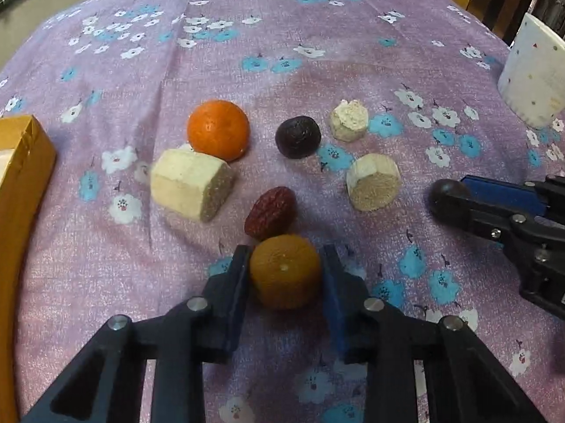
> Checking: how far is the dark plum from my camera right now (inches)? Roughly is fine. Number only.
6
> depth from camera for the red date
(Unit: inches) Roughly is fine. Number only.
5
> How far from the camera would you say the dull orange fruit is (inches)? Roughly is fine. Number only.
4
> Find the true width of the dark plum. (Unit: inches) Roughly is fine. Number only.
1
